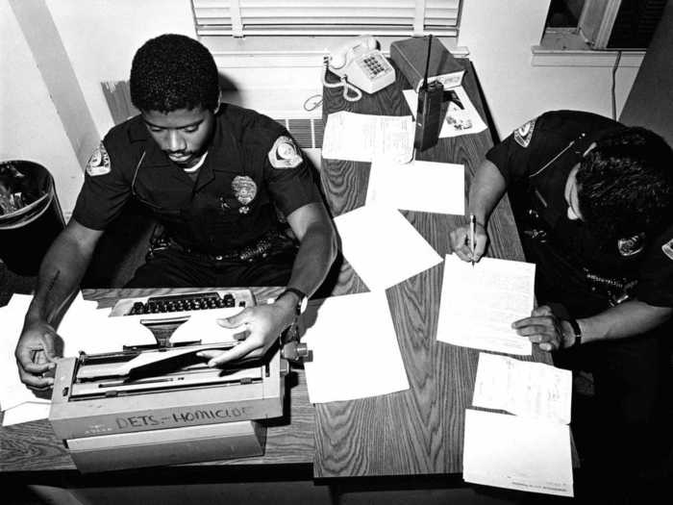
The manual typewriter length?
0.45 m
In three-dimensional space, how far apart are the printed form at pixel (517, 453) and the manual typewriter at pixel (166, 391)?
0.69 m
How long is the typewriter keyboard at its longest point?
0.26 m
